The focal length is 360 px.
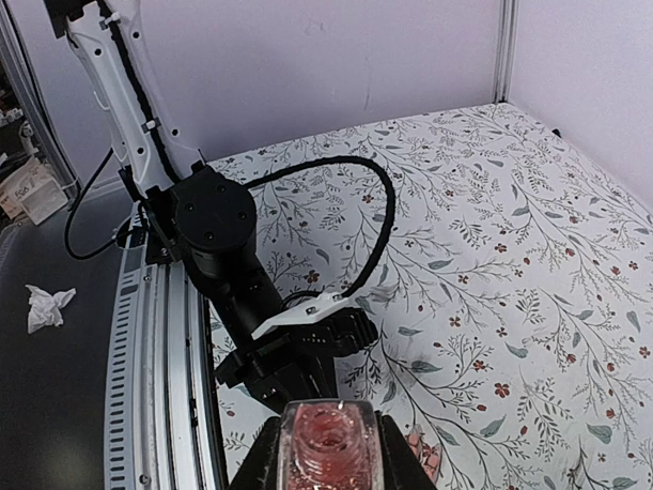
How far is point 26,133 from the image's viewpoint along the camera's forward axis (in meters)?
0.841

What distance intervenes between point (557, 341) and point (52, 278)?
2.400ft

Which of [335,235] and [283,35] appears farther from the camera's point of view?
[283,35]

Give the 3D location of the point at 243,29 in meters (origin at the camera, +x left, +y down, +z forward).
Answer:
(0.153, -0.397, 0.580)

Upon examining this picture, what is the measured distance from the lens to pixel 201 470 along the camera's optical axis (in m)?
0.287

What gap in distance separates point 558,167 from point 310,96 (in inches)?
19.88

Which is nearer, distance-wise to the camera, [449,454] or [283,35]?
[449,454]

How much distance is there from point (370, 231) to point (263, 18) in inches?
17.41

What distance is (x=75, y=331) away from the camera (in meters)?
0.414

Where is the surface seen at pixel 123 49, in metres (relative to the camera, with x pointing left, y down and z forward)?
(0.160, -0.154, 0.228)

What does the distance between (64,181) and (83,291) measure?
1.093ft

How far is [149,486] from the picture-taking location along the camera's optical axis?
273 millimetres

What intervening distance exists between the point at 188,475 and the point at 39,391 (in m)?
0.256

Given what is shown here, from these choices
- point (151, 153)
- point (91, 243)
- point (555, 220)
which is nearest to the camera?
point (151, 153)

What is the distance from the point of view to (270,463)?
67 millimetres

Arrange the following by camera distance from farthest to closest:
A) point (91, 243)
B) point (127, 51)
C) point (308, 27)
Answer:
point (308, 27) > point (91, 243) > point (127, 51)

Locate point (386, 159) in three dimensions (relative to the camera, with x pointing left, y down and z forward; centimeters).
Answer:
(-10.3, -14.6, 61.3)

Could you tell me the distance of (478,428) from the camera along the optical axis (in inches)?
11.46

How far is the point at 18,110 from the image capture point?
787 mm

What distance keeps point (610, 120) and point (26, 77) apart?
3.591 ft

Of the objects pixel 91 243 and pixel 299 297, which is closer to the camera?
pixel 299 297

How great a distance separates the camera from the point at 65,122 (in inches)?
22.58

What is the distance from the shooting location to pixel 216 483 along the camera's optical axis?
0.278 metres
